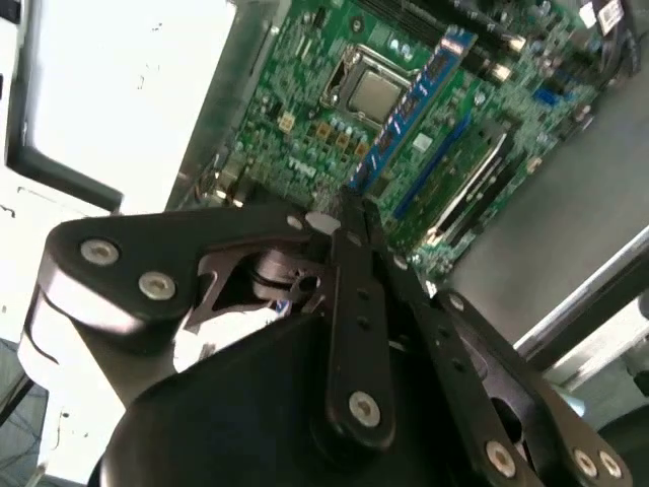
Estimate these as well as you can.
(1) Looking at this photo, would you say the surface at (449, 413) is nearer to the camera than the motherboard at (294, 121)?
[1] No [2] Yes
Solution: 2
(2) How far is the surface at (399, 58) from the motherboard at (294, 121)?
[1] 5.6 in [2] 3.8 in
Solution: 2
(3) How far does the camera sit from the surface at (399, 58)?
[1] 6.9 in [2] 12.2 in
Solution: 2
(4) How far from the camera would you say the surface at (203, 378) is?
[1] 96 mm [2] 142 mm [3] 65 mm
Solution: 3
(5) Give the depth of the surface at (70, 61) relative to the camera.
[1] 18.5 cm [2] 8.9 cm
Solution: 1
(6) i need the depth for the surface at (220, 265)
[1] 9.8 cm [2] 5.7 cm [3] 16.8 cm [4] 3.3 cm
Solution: 1
